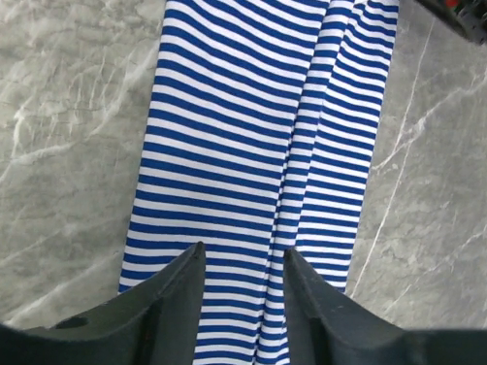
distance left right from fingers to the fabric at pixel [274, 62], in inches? For the fabric at pixel [274, 62]: 0.6 in to the right.
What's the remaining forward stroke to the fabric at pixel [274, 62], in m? 0.165 m forward.
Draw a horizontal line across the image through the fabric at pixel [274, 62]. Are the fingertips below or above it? The fingertips appear below the fabric at pixel [274, 62] in the image.
